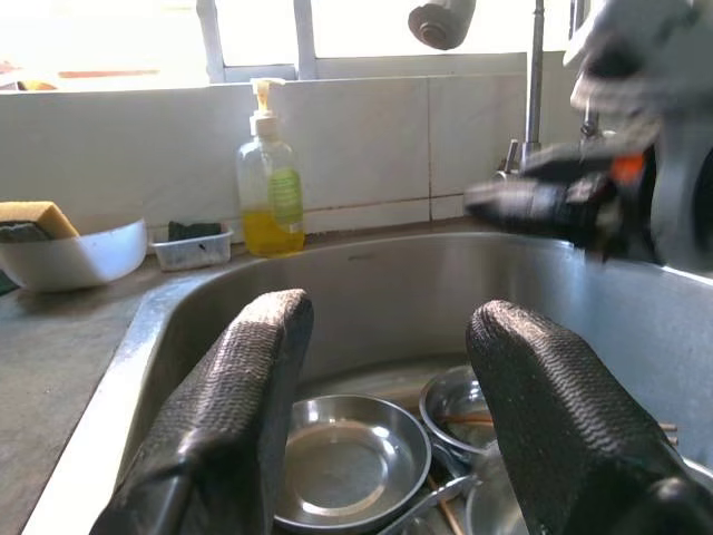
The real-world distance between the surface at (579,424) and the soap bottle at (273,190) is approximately 457mm.
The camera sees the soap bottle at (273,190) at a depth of 489mm.
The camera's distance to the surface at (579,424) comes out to 61mm.
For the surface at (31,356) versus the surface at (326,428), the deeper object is the surface at (326,428).
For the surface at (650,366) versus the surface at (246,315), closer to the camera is the surface at (246,315).
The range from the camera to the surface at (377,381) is 563mm.
